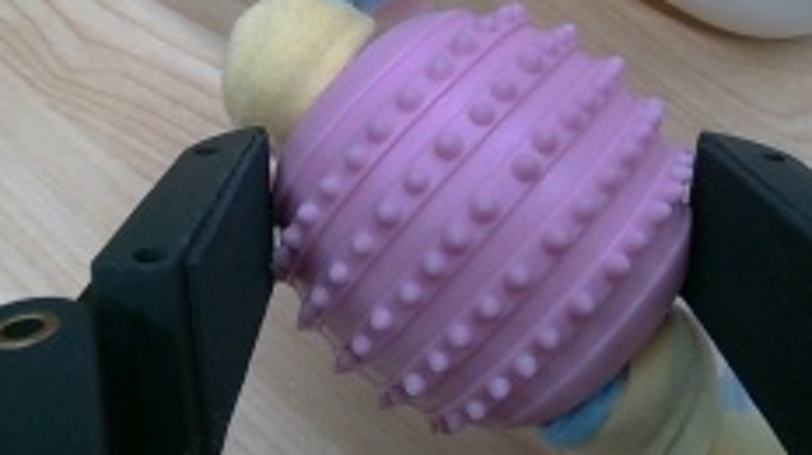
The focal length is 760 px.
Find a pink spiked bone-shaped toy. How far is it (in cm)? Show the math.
Location: (484, 176)
Edges: (356, 369), (691, 173)
Size in pixels = sqrt((691 - 356)**2 + (369 - 173)**2) = 388 px
True size ~ 4.9 cm
Depth = focal length * true size / size in pixels = 760 * 4.9 / 388 = 9.6 cm
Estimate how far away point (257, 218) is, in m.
0.094
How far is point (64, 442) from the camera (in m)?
0.054
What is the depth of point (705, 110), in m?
0.182
